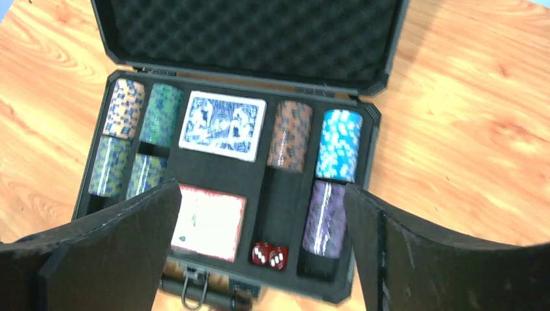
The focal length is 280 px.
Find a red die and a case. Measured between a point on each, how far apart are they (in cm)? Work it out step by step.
Red die: pixel (279, 252), depth ≈ 29.3 cm
Case: pixel (304, 52), depth ≈ 29.5 cm
Gap in the image plane ≈ 21.4 cm
Depth gap = 29.5 - 29.3 = 0.2 cm
Straight-line distance = √(gap in the image plane² + depth gap²) = √(21.4² + 0.2²) = 21.4 cm
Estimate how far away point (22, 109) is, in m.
0.43
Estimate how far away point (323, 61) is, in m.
0.29
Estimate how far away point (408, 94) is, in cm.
33.5
